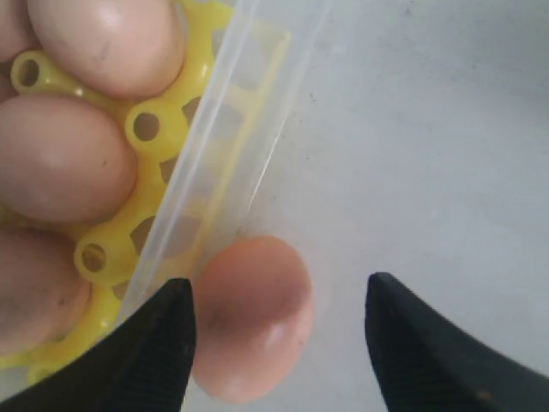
Input: If this photo were cut into a left photo and a right photo, which one, right or left, would the smooth orange-brown egg near x=18, y=38 mostly fit into?
Output: Left.
Input: Suppose the brown egg near x=45, y=296 gets bumped rightward in the photo. Does that move it toward the centre?
Output: Yes.
Input: Would a small leftward shift of the gripper, as seen by the wrist camera, take it toward or away from the smooth orange-brown egg near x=18, y=38?
Output: Toward.
Input: In an image editor, if I drag the gripper horizontally until it overlaps the brown egg near x=45, y=296, which direction, right or left, do I drag?
Output: Left.
